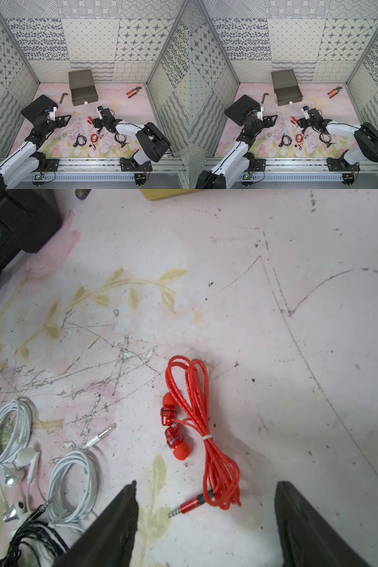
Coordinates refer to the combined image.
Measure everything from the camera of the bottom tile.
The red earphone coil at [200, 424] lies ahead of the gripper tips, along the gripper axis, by 0.048 m.
